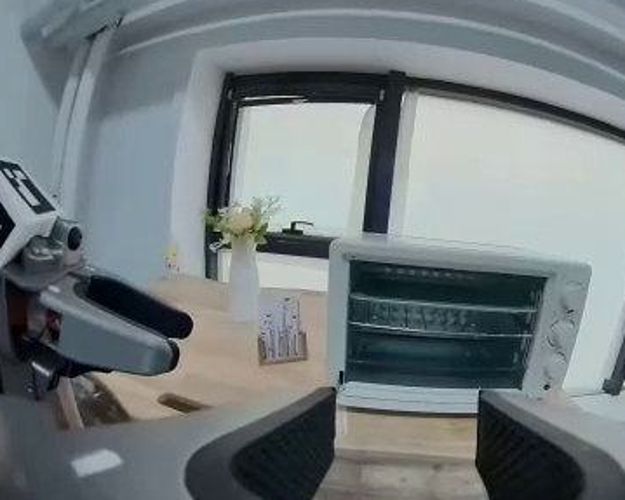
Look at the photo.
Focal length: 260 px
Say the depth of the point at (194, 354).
It's 57.2 centimeters away.

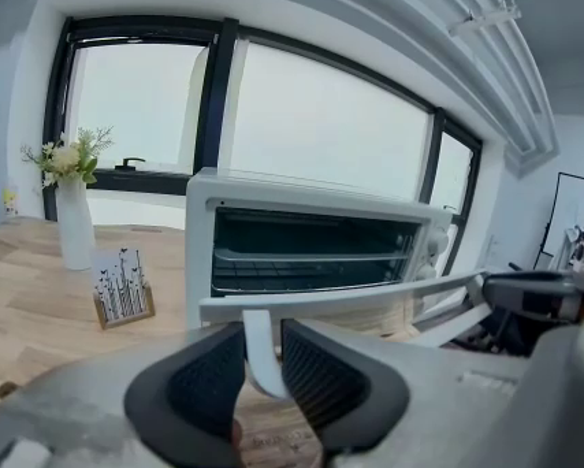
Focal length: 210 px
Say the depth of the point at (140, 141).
It's 83.2 centimeters away.

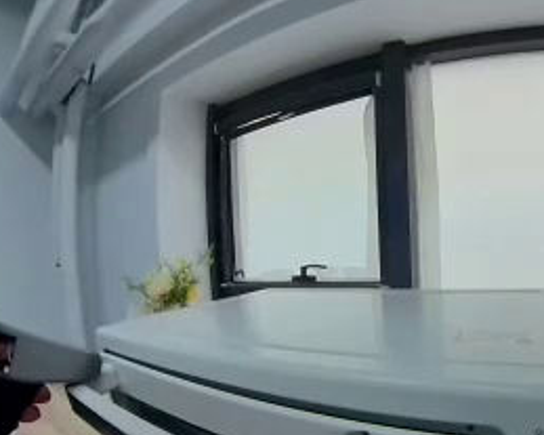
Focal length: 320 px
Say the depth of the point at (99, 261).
It's 181.4 centimeters away.

